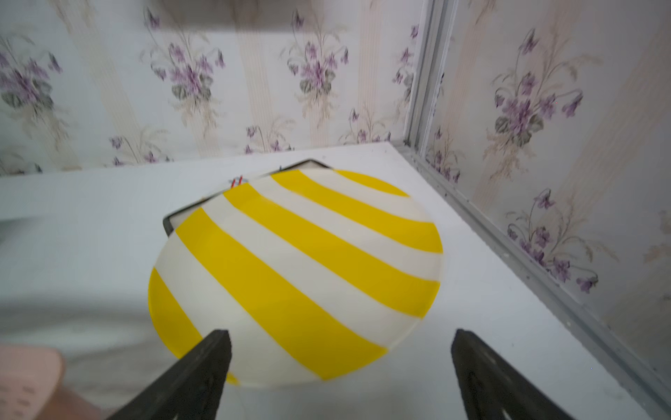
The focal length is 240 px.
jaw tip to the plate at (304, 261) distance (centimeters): 14.0
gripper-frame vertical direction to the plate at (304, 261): down
